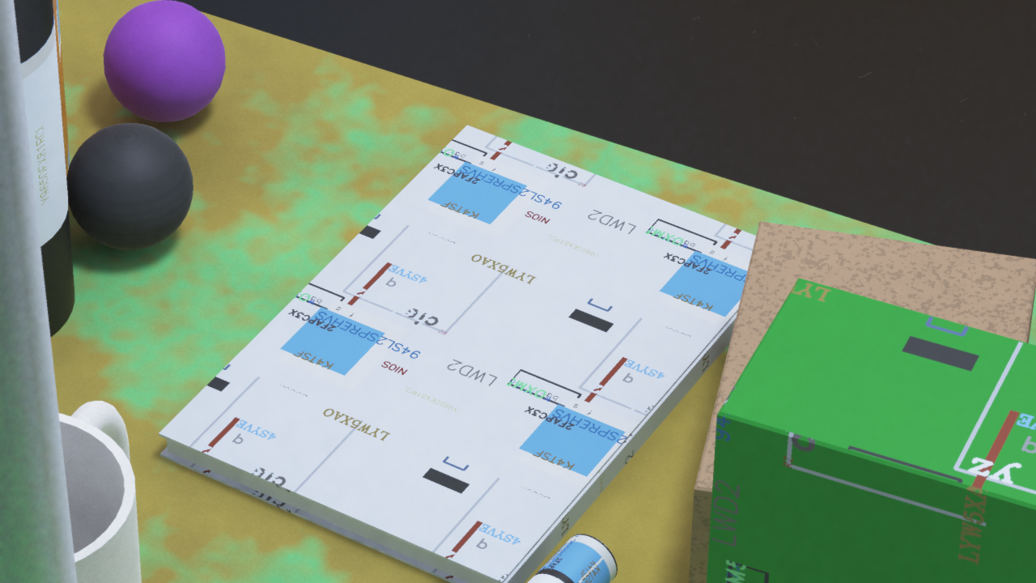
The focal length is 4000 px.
Could you estimate how far point (866, 236) is from the camera?
Approx. 1.3 metres.
Give me the depth of the book at (473, 362).
Approx. 1.3 metres.
Guess how far the ball at (129, 186) is from the lens.
Approx. 1.3 metres.
Figure out whether point (1005, 151) or point (518, 526) is nearer the camera.
Point (518, 526).
Checking: how far is point (154, 436) from my camera right now?
Approx. 1.3 metres.
